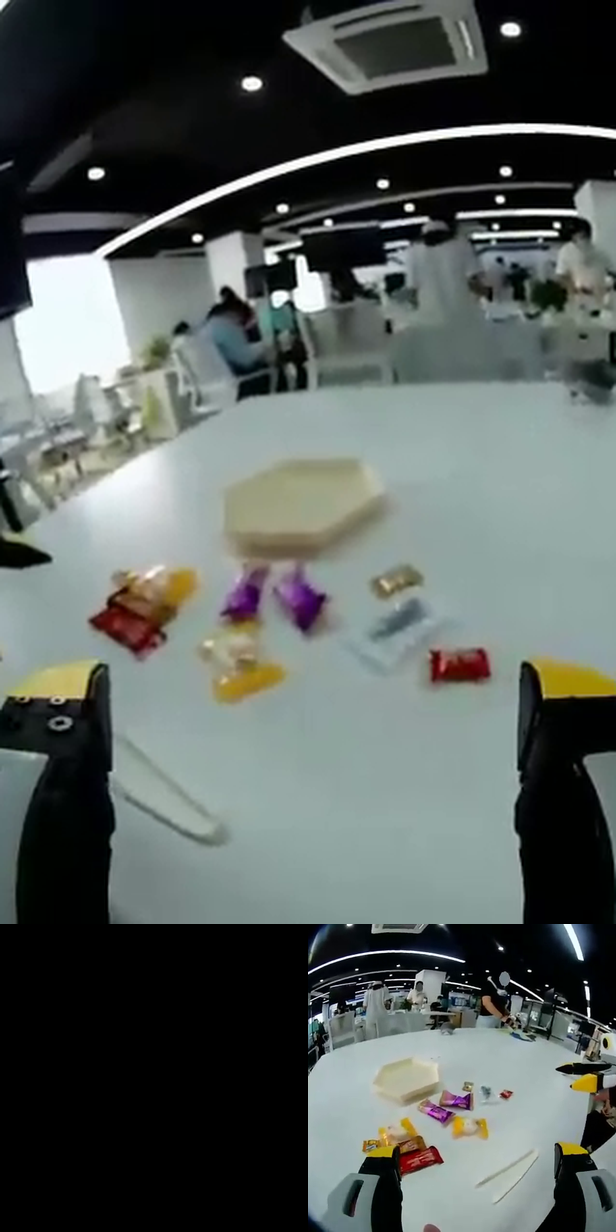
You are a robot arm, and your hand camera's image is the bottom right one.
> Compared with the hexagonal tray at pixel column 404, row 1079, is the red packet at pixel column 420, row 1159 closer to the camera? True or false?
true
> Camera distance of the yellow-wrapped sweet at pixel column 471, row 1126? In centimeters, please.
approximately 25.8 cm
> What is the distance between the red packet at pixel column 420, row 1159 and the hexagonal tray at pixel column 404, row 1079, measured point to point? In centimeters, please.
approximately 27.3 cm
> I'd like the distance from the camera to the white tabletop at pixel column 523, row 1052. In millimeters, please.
approximately 797 mm
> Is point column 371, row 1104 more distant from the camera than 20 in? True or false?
false
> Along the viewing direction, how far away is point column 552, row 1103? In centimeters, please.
approximately 36.4 cm
